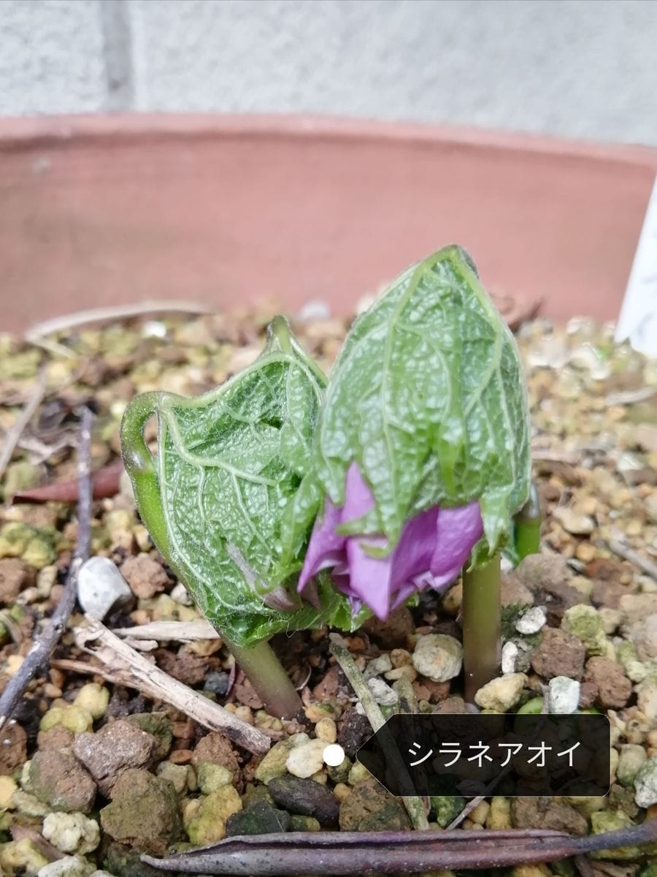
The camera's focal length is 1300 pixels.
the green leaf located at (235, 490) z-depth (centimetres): 18.7
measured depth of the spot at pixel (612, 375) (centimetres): 29.0
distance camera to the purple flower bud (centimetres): 17.2
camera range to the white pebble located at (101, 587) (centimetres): 23.0
